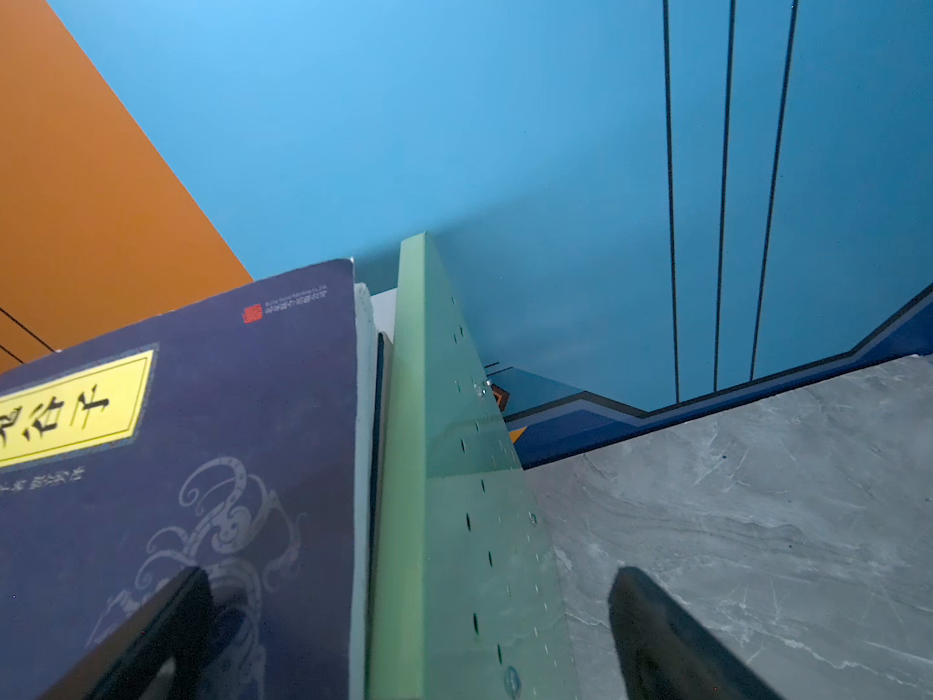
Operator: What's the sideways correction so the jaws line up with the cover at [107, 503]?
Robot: Close to 8.9 centimeters to the left.
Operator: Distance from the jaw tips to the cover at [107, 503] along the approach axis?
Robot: 3.5 centimeters more.
